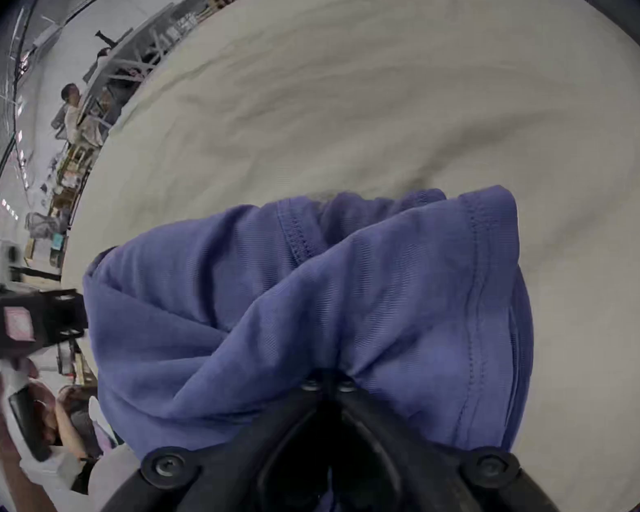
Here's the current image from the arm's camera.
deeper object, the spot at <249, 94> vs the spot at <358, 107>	The spot at <249, 94>
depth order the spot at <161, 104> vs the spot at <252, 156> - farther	The spot at <161, 104>
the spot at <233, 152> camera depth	15.2cm
